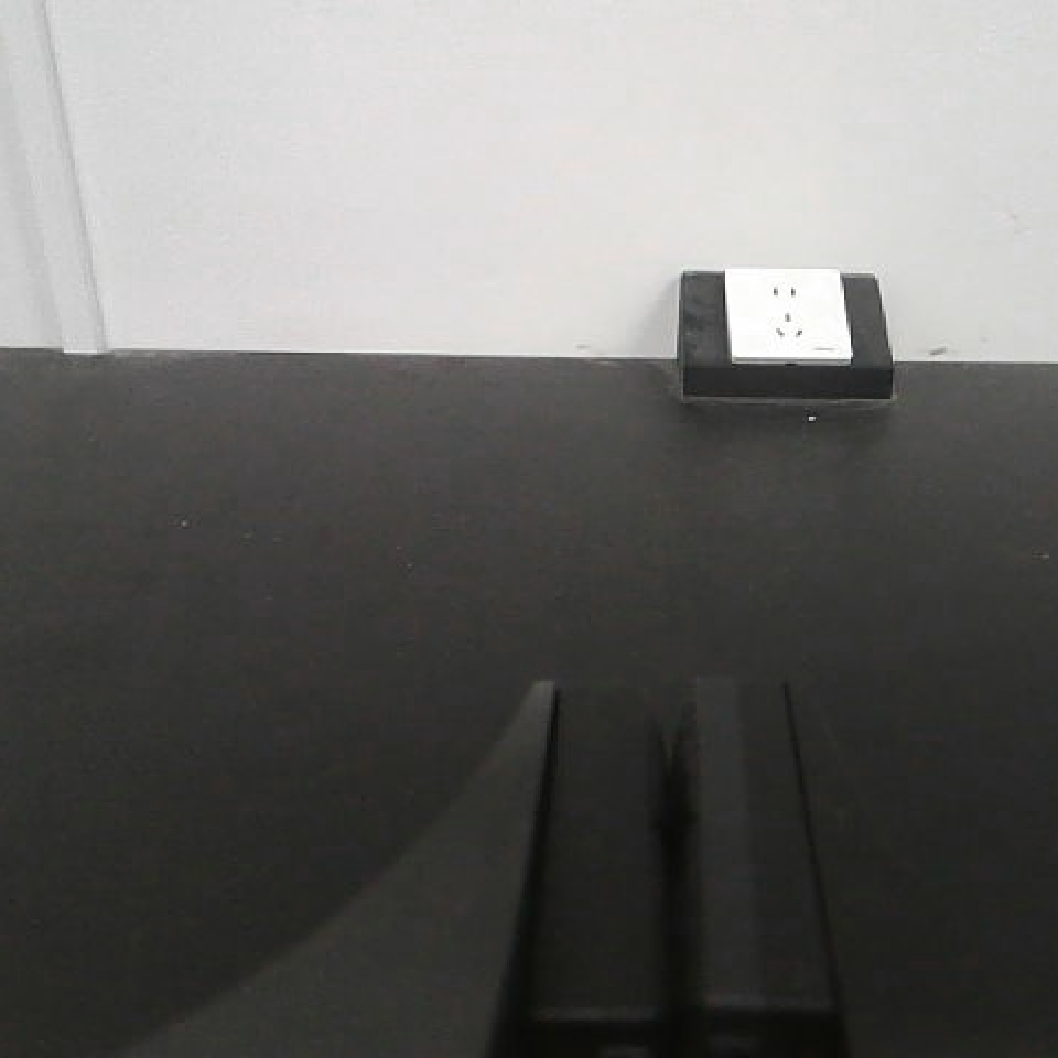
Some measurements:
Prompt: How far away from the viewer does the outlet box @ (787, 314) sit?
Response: 76.4 cm

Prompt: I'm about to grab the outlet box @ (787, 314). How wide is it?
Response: 8.4 cm

